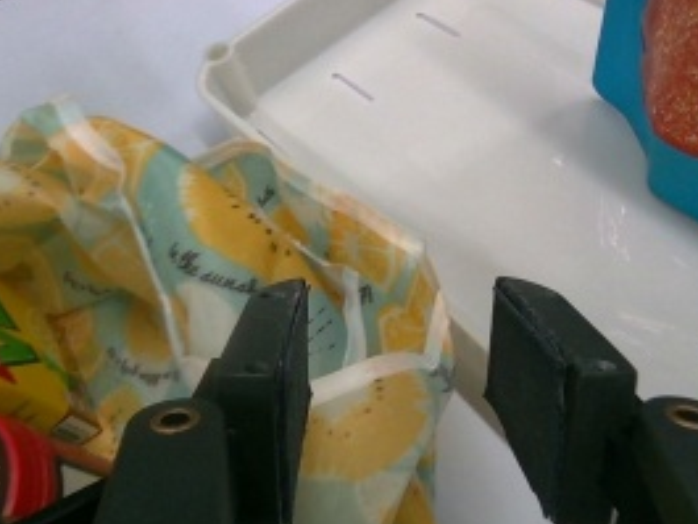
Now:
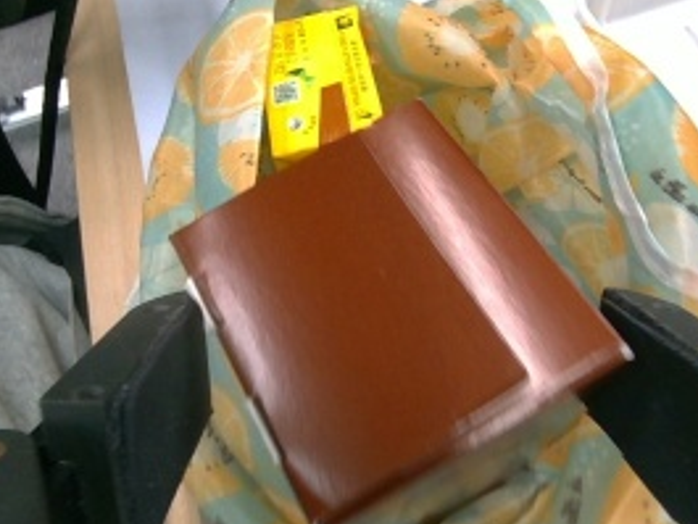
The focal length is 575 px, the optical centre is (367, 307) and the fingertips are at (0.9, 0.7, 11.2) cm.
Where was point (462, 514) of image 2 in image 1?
out of view
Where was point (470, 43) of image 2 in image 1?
[11, 177]
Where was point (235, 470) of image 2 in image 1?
out of view
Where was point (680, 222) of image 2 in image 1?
[195, 299]
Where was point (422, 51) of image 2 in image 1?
out of view
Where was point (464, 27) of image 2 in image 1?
[9, 162]
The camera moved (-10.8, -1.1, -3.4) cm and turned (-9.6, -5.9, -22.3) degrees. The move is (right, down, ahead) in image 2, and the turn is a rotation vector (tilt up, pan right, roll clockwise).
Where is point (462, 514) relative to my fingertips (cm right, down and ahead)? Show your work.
Match in image 1: out of view, so can't triangulate
Depth by eye ≈ 17.3 cm
Right of the camera = (x − centre x) × depth ÷ focal length = (462 − 367) × 17.3 ÷ 575 = 2.9 cm
Down from the camera = (y − centre y) × depth ÷ focal length = (514 − 307) × 17.3 ÷ 575 = 6.2 cm
From the fingertips = (right, down, depth) − fingertips = (2.9, 6.2, 17.3) − (0.9, 0.7, 11.2) = (2.0, 5.5, 6.1) cm
Would the fingertips close on that exact spot? no
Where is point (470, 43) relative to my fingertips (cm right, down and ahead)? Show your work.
Match in image 1: (11, 177)
Lens distortion: small
With the camera's turn undone = (11, 177) rotated by (9.6, 5.9, 22.3) degrees = (159, -37)
Parallax in x = 159 − 470 = -311 px
Pixels from centre = 159 − 367 = -208 px
Depth = (focal length × move right − pixels from centre × move ahead) ÷ parallax = (575 × (-10.8) − (-208) × (-3.4)) ÷ (-311) = (-6210 − 707.2) ÷ (-311) = -6917.2 ÷ (-311) = 22.2 cm
Right of the camera = (x − centre x) × depth ÷ focal length = (470 − 367) × 22.2 ÷ 575 = 4.0 cm
Down from the camera = (y − centre y) × depth ÷ focal length = (43 − 307) × 22.2 ÷ 575 = -10.2 cm
From the fingertips = (right, down, depth) − fingertips = (4.0, -10.2, 22.2) − (0.9, 0.7, 11.2) = (3.1, -10.9, 11.0) cm
Would the fingertips close on that exact spot? no
